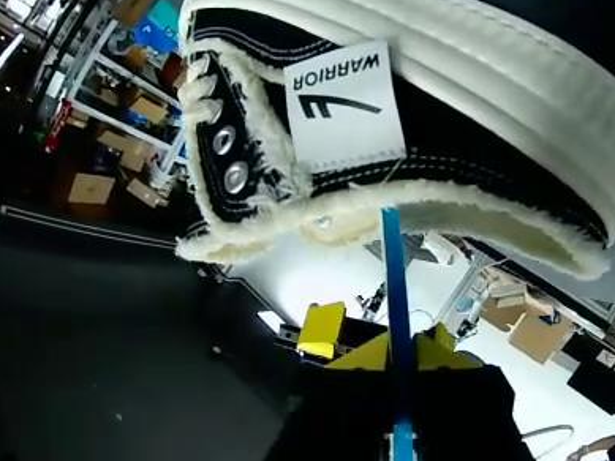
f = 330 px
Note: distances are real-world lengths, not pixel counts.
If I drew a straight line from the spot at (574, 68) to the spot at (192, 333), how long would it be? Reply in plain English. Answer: Measured in 3D, the distance from the spot at (574, 68) to the spot at (192, 333) is 14.2 ft.
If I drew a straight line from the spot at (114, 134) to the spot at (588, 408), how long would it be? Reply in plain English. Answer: Measured in 3D, the distance from the spot at (114, 134) to the spot at (588, 408) is 16.1 ft.
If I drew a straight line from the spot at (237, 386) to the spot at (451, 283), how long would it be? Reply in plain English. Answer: Measured in 3D, the distance from the spot at (237, 386) to the spot at (451, 283) is 9.1 ft.
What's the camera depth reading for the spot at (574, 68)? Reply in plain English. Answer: The picture puts the spot at (574, 68) at a depth of 0.2 ft.
